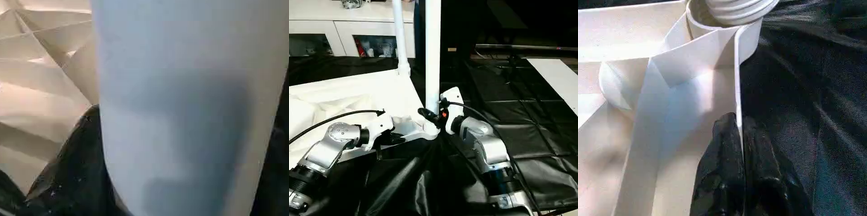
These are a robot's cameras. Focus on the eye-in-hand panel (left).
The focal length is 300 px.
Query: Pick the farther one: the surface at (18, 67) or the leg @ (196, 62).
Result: surface at (18, 67)
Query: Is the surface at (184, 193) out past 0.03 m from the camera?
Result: yes
